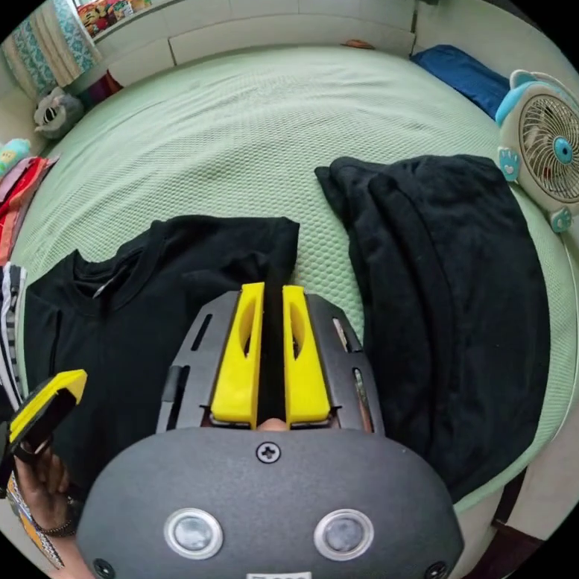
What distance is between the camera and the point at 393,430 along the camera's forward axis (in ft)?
0.394

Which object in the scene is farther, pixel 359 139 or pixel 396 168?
pixel 359 139

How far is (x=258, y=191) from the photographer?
23.1 centimetres

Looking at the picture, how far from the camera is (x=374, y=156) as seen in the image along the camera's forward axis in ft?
0.789

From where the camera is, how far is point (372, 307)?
0.145m

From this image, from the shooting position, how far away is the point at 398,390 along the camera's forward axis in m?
0.126

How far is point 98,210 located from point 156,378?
302mm

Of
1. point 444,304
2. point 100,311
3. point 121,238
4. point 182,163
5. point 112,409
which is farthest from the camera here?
point 182,163

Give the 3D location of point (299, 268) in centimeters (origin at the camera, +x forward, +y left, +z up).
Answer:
(19.5, -1.0, 2.0)

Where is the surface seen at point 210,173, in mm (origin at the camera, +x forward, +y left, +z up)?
(247, 105, 158)

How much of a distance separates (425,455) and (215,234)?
0.911ft

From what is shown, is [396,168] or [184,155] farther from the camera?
[184,155]

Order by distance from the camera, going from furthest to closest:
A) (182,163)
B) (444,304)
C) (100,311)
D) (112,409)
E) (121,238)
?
(182,163)
(121,238)
(100,311)
(112,409)
(444,304)

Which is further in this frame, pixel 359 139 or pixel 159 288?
pixel 359 139

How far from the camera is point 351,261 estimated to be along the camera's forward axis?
0.591 ft

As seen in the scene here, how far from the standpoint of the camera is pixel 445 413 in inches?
4.30

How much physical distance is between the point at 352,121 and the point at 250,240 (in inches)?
11.02

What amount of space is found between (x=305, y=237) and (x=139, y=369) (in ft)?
0.719

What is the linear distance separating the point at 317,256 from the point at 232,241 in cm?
8.7

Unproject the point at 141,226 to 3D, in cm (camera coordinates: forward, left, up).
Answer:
(22.8, 19.5, 8.5)

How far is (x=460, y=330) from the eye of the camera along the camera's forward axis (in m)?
0.124

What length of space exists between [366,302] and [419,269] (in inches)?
1.91

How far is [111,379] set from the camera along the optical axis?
16.8 centimetres
